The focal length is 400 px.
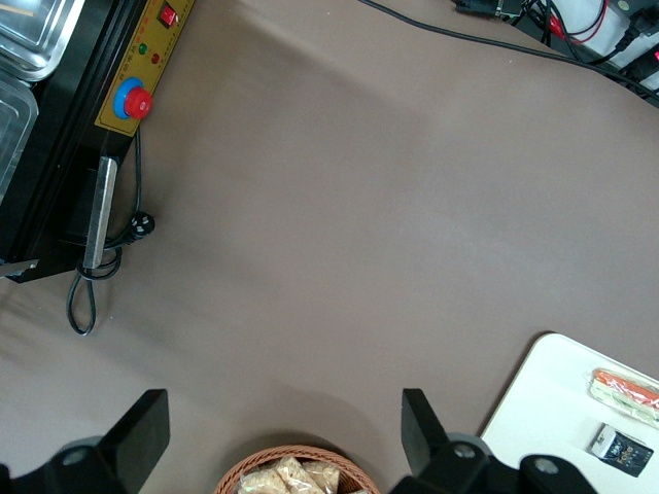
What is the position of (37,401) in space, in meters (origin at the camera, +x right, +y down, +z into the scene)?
(-0.468, 0.237, 0.631)

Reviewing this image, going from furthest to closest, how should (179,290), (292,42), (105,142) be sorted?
(179,290), (292,42), (105,142)

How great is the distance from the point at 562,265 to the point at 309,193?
1.293ft

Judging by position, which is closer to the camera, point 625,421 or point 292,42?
point 292,42

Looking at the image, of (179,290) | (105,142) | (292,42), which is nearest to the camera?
(105,142)

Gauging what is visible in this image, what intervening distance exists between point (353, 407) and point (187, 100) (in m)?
0.522

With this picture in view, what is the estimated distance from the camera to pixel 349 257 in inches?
23.49

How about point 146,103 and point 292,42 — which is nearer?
point 146,103

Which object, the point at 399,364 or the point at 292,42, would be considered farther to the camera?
the point at 399,364

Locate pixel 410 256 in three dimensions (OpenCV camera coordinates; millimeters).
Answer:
(116, 6, 595)

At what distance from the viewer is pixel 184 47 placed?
56.0 cm

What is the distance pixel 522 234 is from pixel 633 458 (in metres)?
0.370

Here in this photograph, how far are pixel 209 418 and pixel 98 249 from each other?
0.311 m

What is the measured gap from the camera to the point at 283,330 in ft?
2.001

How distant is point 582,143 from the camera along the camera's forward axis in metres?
0.576

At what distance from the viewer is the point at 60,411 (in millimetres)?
631

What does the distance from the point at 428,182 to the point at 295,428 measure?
16.95 inches

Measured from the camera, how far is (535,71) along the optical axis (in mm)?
566

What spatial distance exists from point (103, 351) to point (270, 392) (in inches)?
10.52

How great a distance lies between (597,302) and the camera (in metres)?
0.603

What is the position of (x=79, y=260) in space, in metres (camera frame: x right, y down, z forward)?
(-0.357, 0.012, 0.561)

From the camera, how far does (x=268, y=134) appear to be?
0.577m

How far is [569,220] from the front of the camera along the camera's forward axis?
588mm
